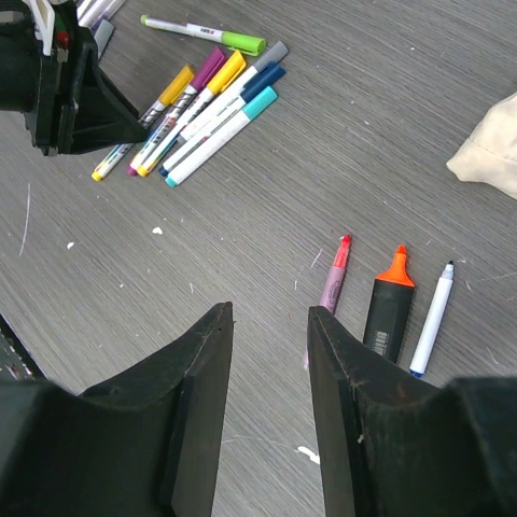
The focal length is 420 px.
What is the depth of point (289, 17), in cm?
36.0
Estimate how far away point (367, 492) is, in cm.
6.5
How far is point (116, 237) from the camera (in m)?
0.404
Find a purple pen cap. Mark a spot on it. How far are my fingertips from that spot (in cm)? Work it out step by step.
Where the fingertips would meet: at (269, 314), depth ~ 14.9 cm
Purple pen cap: at (214, 59), depth ~ 37.2 cm
Forward = object depth - fingertip depth = 37.2 - 14.9 = 22.3 cm
Right of the fingertips ~ -5.1 cm
Down from the fingertips ~ -19.8 cm
Straight-line distance = sqrt(forward**2 + right**2 + down**2) = sqrt(22.3**2 + (-5.1)**2 + (-19.8)**2) = 30.3 cm
